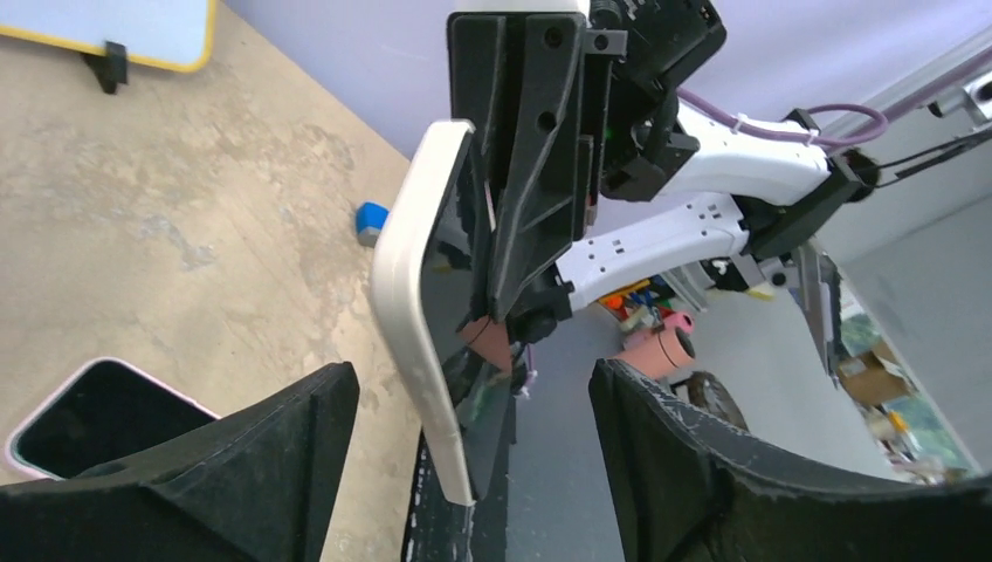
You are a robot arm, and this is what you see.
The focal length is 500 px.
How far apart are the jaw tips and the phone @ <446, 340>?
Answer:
1.5 centimetres
